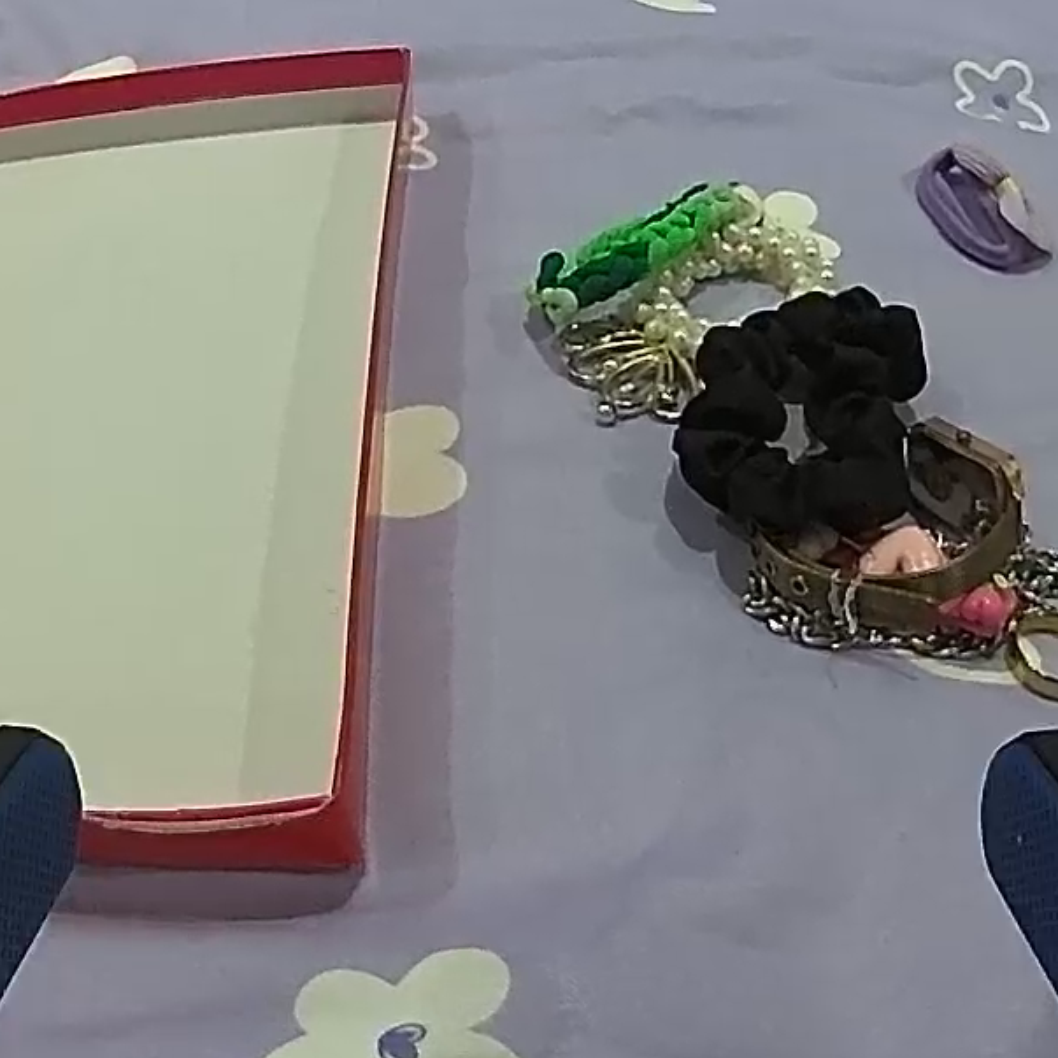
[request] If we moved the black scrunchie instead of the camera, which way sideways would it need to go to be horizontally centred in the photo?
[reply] left
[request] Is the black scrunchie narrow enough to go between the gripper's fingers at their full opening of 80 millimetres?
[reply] Yes
